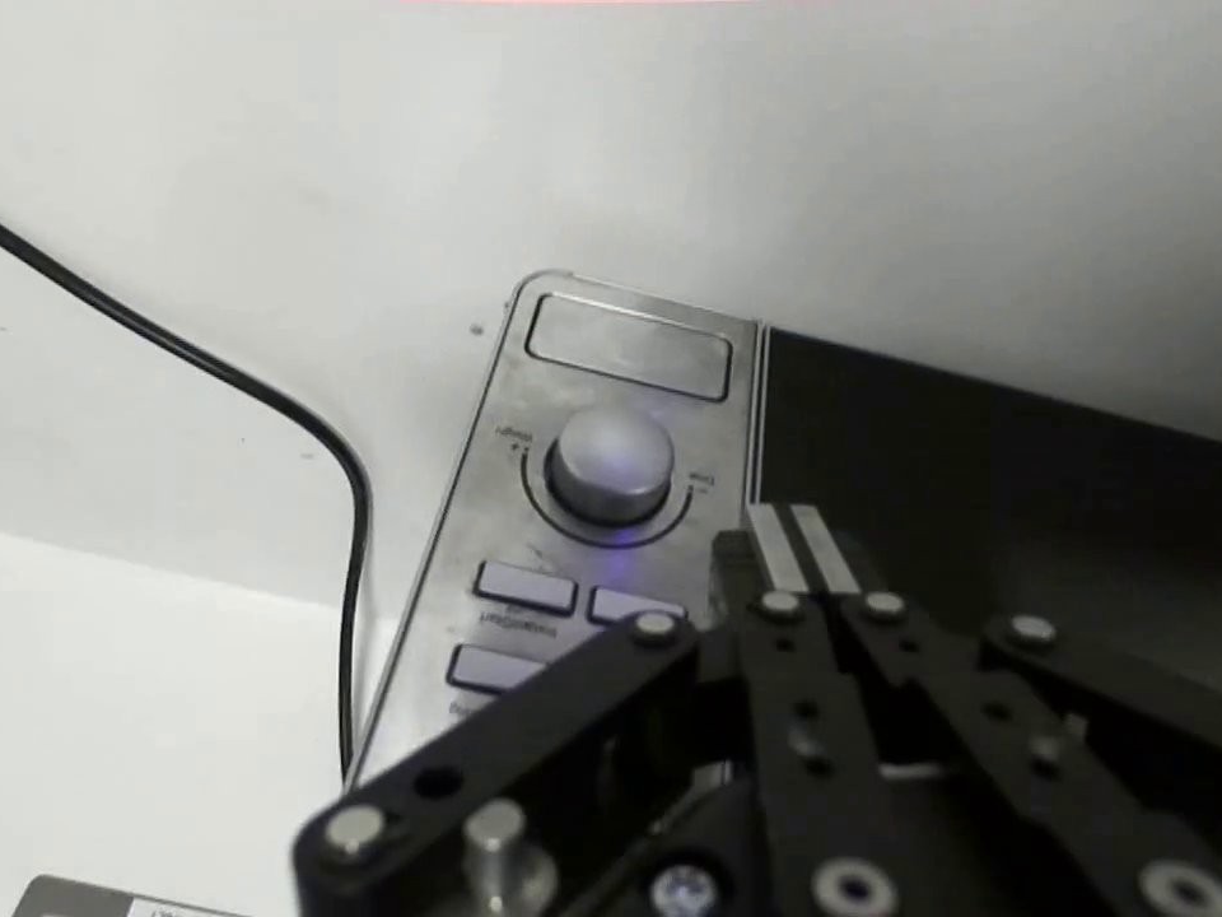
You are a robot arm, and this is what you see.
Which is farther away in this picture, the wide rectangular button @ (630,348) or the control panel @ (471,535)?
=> The wide rectangular button.
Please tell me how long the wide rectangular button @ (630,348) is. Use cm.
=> 5.9 cm.
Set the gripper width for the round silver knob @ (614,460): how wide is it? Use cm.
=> 3.2 cm.
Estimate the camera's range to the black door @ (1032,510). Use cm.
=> 24.9 cm.
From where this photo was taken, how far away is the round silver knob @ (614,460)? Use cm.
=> 21.7 cm.
